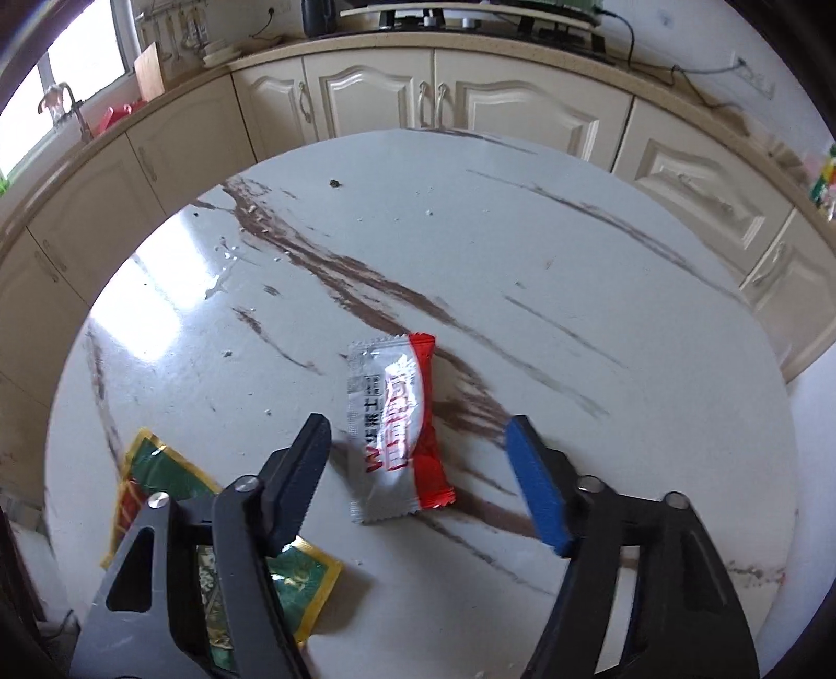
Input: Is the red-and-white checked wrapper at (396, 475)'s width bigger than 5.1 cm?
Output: Nope.
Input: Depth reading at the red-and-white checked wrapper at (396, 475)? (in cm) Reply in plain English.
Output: Approximately 11.1 cm.
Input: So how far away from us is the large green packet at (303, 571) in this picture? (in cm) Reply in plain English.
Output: I'd say 9.0 cm.
